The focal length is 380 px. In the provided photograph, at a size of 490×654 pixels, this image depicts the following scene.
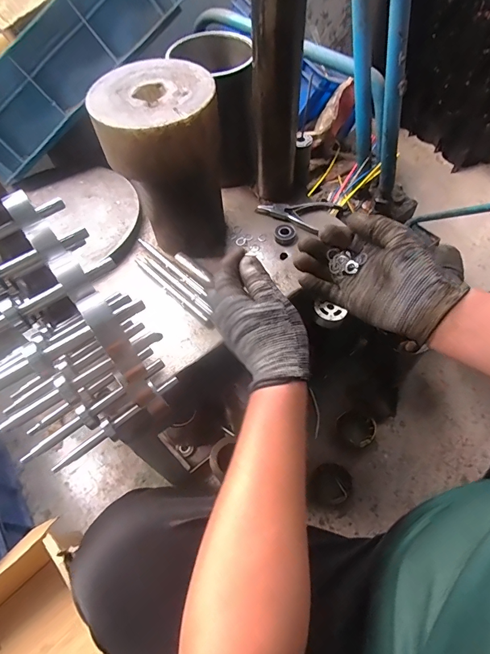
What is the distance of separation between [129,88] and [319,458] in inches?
30.02

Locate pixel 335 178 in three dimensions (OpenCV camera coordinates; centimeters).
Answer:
(19.0, -31.3, 81.1)

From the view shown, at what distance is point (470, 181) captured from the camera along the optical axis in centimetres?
128.1

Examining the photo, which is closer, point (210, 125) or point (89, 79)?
point (210, 125)

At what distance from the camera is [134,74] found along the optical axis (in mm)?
465

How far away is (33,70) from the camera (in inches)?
23.31

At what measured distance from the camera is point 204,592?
0.292 meters

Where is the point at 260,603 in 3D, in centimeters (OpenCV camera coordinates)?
(1.2, 20.3, 28.3)

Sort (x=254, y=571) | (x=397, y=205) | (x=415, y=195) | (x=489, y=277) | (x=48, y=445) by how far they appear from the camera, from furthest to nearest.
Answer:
(x=415, y=195) > (x=489, y=277) > (x=397, y=205) > (x=48, y=445) > (x=254, y=571)

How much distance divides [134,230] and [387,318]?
41.8 centimetres

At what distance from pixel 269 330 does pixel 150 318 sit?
24.0cm

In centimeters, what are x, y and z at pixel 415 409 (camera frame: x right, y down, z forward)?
(39.5, 19.1, 88.7)

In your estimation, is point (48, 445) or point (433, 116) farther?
point (433, 116)

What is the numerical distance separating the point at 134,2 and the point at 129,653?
844 millimetres

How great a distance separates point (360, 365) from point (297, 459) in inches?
24.85

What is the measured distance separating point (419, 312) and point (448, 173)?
1.177m

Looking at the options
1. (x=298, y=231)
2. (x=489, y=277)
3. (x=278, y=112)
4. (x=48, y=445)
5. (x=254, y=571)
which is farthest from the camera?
(x=489, y=277)

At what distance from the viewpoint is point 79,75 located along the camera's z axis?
0.620 m

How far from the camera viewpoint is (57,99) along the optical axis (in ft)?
2.040

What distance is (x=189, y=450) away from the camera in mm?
865

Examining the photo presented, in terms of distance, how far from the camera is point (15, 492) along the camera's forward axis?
0.813 meters

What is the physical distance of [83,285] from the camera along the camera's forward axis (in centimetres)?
32.0

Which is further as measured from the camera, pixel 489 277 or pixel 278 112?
pixel 489 277
